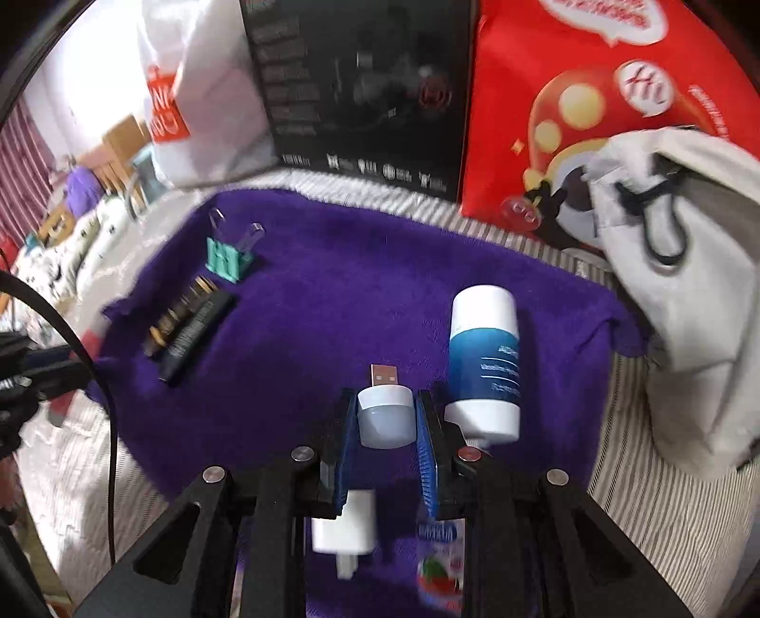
<question>How wide do my fingers need to spread to hold the small white USB light?</question>
<answer>0.9 inches</answer>
<question>Let me know the length of the small white USB light.
1) 4.7 inches
2) 2.5 inches
3) 1.4 inches
4) 0.7 inches</question>
<answer>3</answer>
<question>Distance, the white charger plug at [342, 532] to the small white USB light at [384, 413]?
1) 2.2 inches
2) 6.1 inches
3) 3.7 inches</question>
<answer>1</answer>
